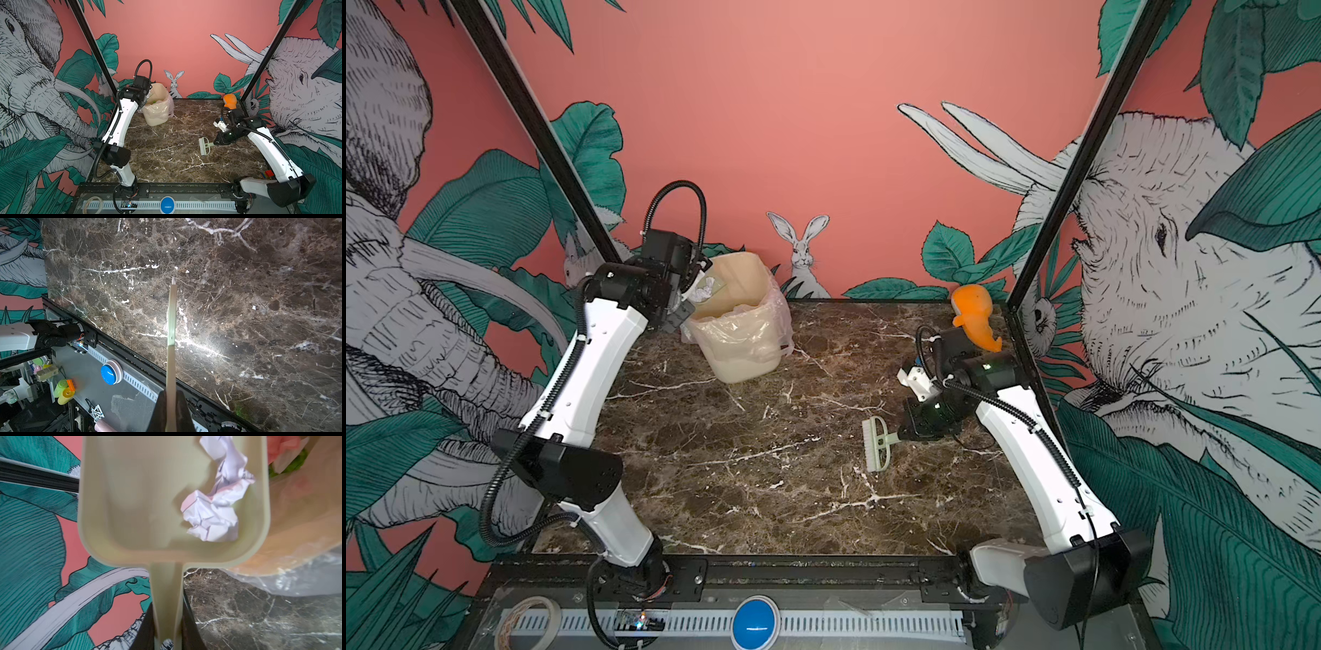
Of pixel 306,603 and pixel 74,466, which one is farther from the camera?
pixel 74,466
Of the two, pixel 234,492 and pixel 85,575, which one is farther back?
pixel 85,575
How far from the camera would you say pixel 173,468 is (mm)? Just the number.
97
Report the depth value at pixel 55,546. Give it in mm. Just the number.
308
Depth estimate for pixel 57,455, please. Give it in mm. Just the number.
311
